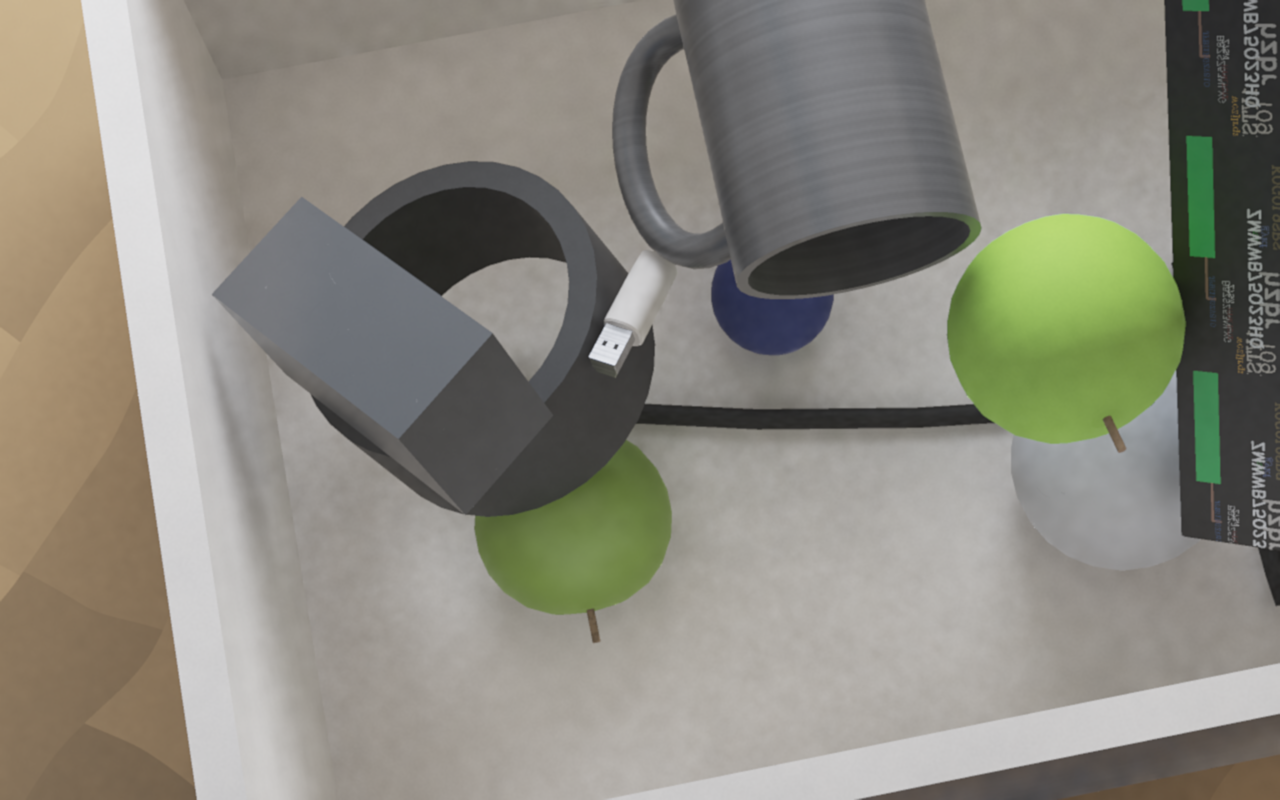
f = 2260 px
- How far do you reckon the mug near (805, 143) is from the plug near (633, 311)? No need to be exact.
- 8 cm
- Estimate the camera's range to the mug near (805, 143). No need to be exact.
- 57 cm
- Report the depth value at the plug near (633, 311). No need to be exact.
- 62 cm
- distance from camera to pixel (650, 286)? No need to be exact.
- 63 cm
- Give me the range from the camera to the block near (385, 353). No need to be exact.
- 58 cm
- Tell me the distance from the viewpoint to pixel (1023, 388). No need to be exact.
- 59 cm
- How much distance lies between pixel (650, 286) and the block near (385, 353), point to point? No need to be exact.
- 8 cm
